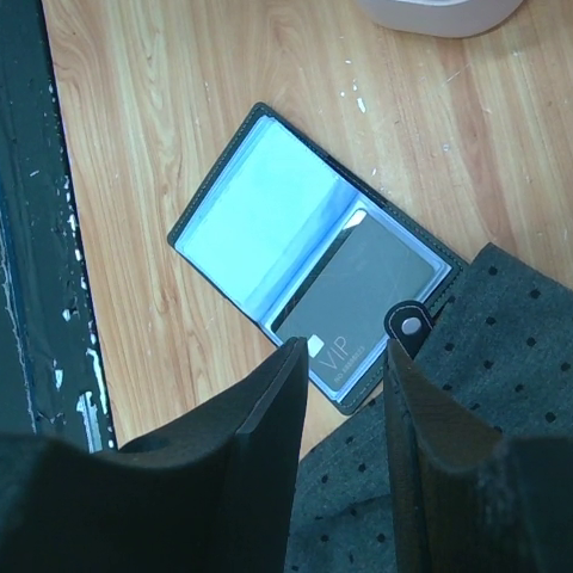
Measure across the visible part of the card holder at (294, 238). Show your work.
Real size ≈ 9.9 cm
Opposite edges: (254, 322), (365, 184)
Size in pixels = √((365 − 254)² + (322 − 184)²) = 177 px
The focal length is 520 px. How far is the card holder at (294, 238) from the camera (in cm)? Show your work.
Distance = focal length × real size ÷ size in pixels = 520 × 9.9 ÷ 177 = 29.1 cm
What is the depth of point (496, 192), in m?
0.259
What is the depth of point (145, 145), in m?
0.331
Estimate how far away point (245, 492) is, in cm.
7.4
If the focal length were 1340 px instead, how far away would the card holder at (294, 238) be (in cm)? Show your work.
Distance = focal length × real size ÷ size in pixels = 1340 × 9.9 ÷ 177 = 74.9 cm
